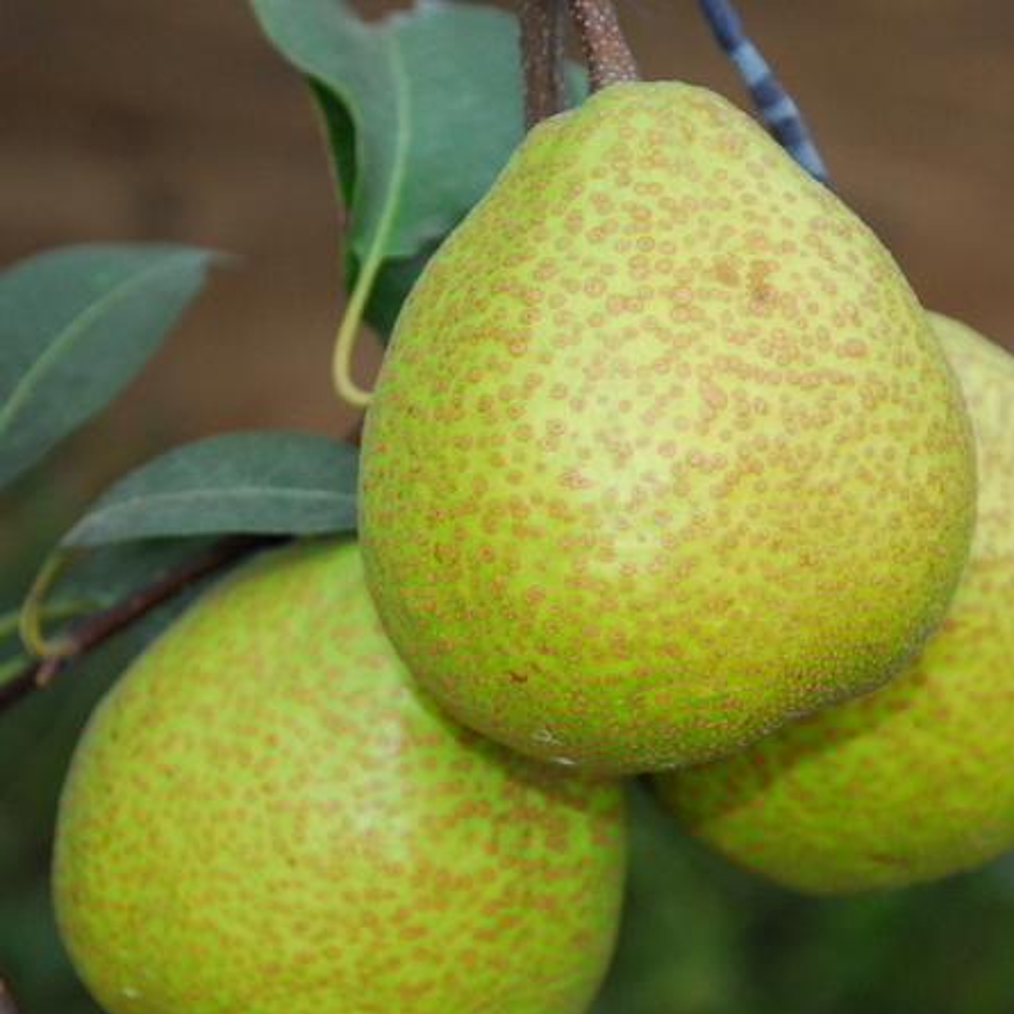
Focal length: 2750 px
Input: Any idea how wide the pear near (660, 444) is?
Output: 6.9cm
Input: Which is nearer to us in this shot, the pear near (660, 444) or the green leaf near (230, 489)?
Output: the pear
